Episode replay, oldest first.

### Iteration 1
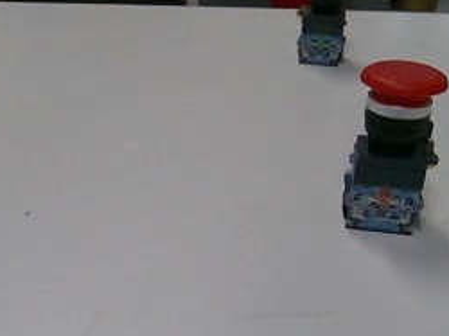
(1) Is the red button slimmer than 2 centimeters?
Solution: no
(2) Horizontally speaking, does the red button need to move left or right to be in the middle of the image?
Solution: left

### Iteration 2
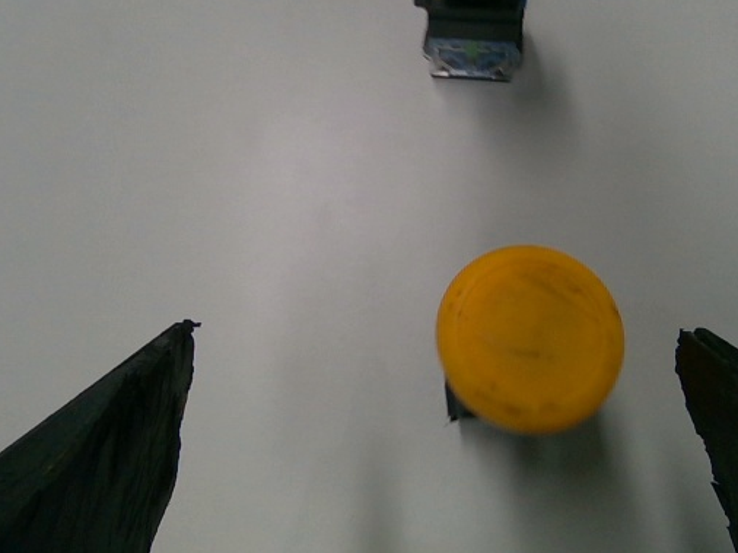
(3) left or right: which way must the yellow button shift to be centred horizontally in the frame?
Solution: left
